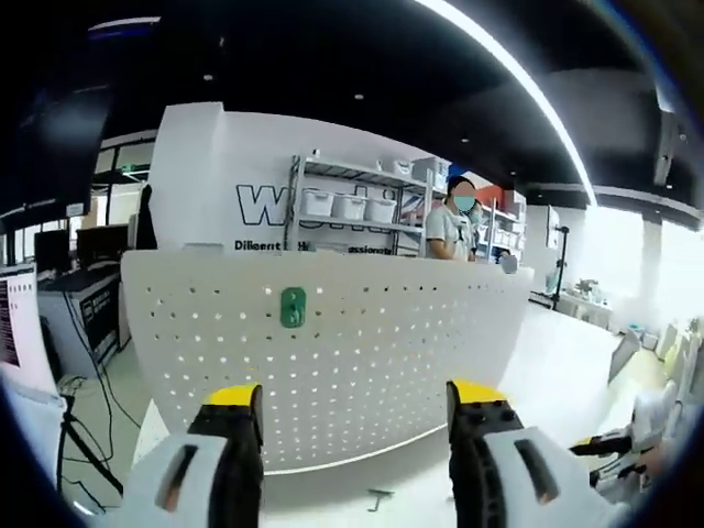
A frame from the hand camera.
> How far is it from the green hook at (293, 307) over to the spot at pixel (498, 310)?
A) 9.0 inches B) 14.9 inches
B) 14.9 inches
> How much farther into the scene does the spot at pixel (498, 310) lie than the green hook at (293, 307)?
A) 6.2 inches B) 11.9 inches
A) 6.2 inches
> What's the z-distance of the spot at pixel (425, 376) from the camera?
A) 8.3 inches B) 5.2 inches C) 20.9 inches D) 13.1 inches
D) 13.1 inches
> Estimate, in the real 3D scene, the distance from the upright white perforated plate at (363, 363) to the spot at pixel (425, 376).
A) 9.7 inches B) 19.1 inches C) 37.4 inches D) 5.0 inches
D) 5.0 inches
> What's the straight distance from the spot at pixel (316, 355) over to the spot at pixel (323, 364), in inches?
0.6 inches
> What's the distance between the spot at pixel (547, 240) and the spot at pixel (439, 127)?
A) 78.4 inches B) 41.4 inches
A) 78.4 inches
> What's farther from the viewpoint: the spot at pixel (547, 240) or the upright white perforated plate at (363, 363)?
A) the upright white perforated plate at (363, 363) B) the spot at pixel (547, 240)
B) the spot at pixel (547, 240)
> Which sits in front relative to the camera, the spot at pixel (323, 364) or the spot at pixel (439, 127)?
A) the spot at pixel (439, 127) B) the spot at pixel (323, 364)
B) the spot at pixel (323, 364)
